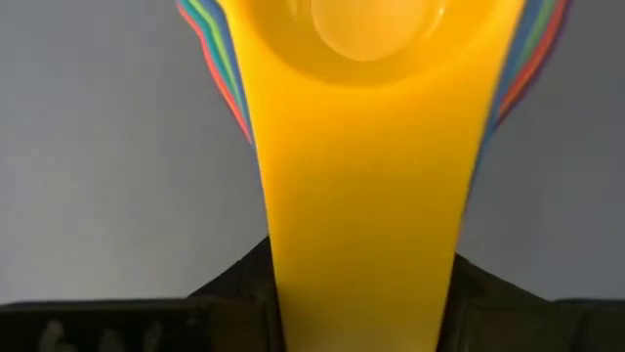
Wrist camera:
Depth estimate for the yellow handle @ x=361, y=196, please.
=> 6.4 centimetres
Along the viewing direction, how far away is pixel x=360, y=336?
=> 7.9 centimetres
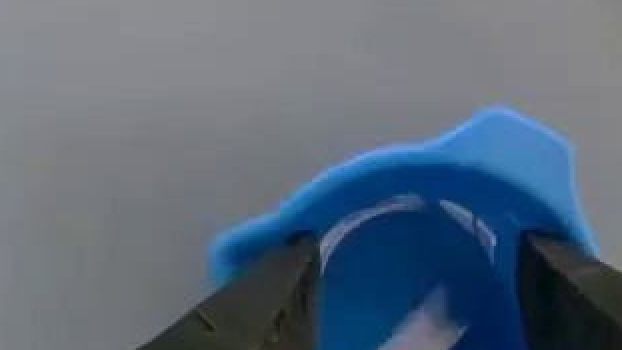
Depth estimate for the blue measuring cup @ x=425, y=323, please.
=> 11.6 centimetres
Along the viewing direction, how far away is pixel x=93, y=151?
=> 11.0 centimetres
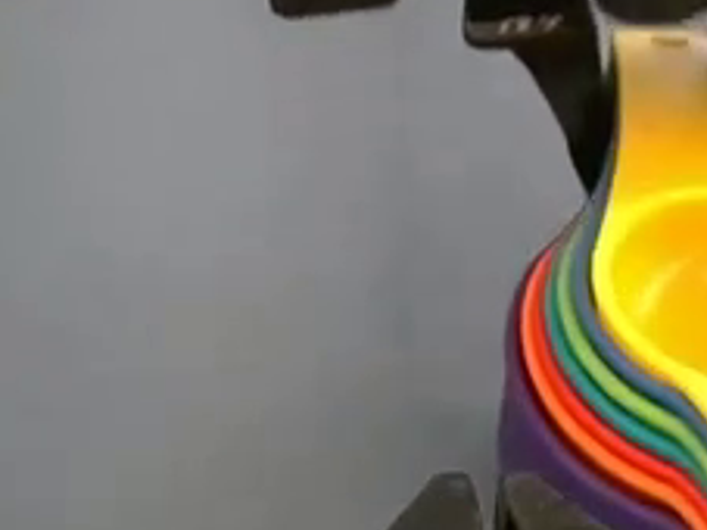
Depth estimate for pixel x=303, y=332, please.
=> 31.4 centimetres
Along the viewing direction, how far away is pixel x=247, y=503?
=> 25.8 centimetres
